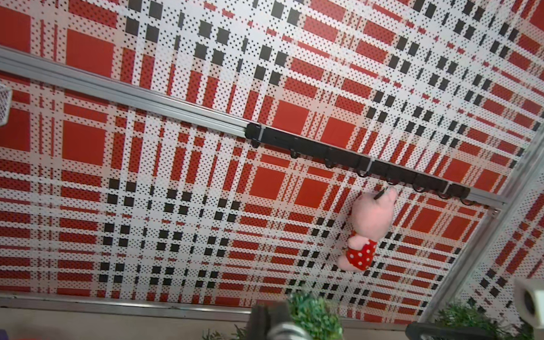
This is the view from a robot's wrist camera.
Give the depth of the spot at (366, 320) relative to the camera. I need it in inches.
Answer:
33.3in
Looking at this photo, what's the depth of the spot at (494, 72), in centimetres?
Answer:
59.8cm
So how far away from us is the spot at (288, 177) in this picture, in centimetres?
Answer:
59.8cm
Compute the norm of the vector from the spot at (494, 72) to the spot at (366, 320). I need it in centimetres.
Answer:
73.6cm
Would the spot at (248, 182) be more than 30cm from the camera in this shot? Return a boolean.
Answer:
true
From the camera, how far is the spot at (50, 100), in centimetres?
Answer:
43.0cm
